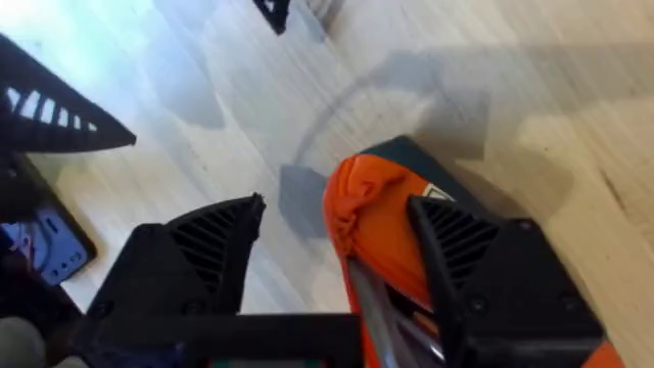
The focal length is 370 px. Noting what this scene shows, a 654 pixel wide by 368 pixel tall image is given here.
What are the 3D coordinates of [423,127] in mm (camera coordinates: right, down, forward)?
(60, -34, 246)

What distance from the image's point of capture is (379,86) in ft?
0.808

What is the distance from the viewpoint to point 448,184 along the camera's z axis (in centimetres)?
23.4

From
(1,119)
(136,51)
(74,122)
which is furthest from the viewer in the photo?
(136,51)

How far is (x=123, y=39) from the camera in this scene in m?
0.286

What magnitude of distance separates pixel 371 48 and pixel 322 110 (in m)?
0.052

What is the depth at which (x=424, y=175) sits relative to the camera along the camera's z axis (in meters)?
0.229

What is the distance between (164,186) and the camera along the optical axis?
0.310 m

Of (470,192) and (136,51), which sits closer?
(470,192)

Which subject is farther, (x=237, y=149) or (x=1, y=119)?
(x=237, y=149)

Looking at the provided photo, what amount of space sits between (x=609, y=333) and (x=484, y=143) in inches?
6.05

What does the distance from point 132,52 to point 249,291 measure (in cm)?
21.2

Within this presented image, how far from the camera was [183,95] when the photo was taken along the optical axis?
11.22 inches

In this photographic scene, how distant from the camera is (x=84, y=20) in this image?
291mm

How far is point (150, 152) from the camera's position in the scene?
12.02 inches

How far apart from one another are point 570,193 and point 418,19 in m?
0.144

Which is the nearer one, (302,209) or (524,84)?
(524,84)

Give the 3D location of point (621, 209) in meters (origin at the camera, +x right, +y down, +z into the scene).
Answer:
(0.178, 0.018, 0.228)

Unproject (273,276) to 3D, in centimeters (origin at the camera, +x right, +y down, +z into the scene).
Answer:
(-4.7, 8.0, 30.5)

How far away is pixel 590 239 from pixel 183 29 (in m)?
0.312

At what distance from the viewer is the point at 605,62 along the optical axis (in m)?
0.212

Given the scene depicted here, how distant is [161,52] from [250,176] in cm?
11.4

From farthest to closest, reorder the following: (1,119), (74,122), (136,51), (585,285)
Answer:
(136,51) > (585,285) > (74,122) > (1,119)
